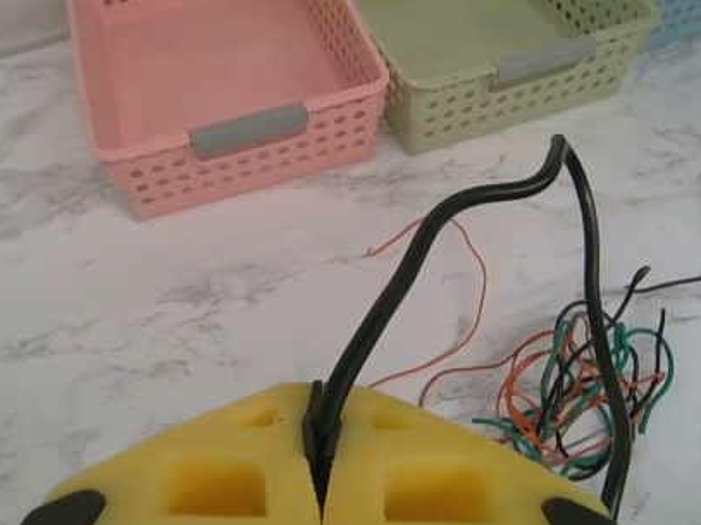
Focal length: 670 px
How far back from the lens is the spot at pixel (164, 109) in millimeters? Approx. 561 mm
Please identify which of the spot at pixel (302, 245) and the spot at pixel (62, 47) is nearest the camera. The spot at pixel (302, 245)
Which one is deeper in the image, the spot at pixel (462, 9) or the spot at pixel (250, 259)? The spot at pixel (462, 9)
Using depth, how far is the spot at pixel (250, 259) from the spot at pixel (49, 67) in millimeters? Approx. 305 mm
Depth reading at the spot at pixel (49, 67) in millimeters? Approx. 603 mm
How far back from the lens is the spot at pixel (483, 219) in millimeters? Approx. 493 mm
